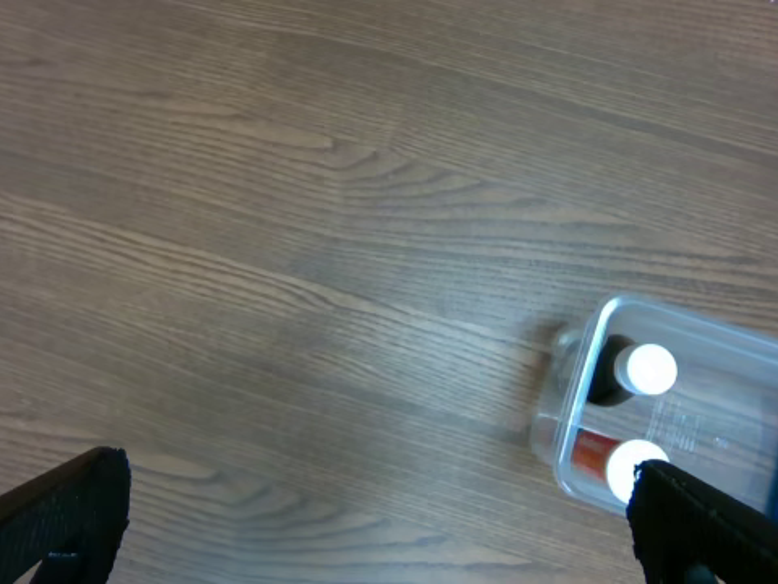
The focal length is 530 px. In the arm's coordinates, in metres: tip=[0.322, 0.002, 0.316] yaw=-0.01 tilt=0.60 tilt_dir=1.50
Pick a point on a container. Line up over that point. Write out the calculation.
Container: pixel (717, 420)
Going straight down, the gripper lands at: (360, 395)
Offset right in the image ≈ 0.288 m
Offset up in the image ≈ -0.019 m
Image right, in the arm's axes = (cos(yaw), sin(yaw)) = (cos(-0.01), sin(-0.01)) = (1.000, -0.010)
Image up, in the arm's axes = (-sin(yaw), cos(yaw)) = (0.010, 1.000)
Move = offset right · image right + offset up · image up = 0.288 · (1.000, -0.010) + (-0.019) · (0.010, 1.000) = (0.288, -0.022) m
Target = tip + move = (0.322, 0.002) + (0.288, -0.022) = (0.610, -0.020) m
Length of the move = √(0.288² + (-0.022)²) = 0.289 m
Already lined up (within 0.02 m)? 0.289 ≥ 0.02, so no
